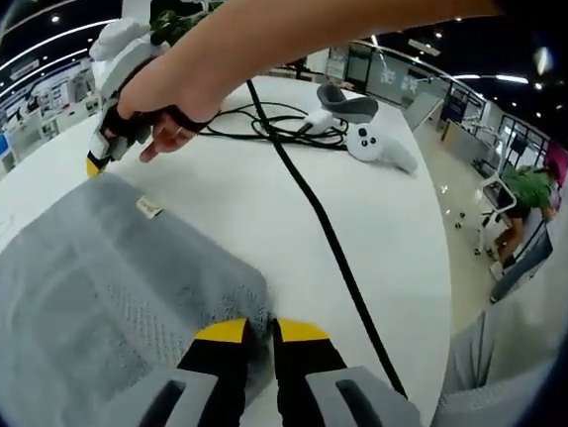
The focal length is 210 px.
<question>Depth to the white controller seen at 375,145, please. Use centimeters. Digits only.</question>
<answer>30.4</answer>
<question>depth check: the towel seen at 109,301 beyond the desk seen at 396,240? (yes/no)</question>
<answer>no</answer>
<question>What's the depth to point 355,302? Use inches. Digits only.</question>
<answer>5.6</answer>
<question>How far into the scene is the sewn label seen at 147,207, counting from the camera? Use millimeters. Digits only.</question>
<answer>184</answer>
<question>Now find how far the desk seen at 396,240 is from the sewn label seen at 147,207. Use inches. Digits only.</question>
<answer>10.2</answer>
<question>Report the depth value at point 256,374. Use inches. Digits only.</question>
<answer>3.6</answer>
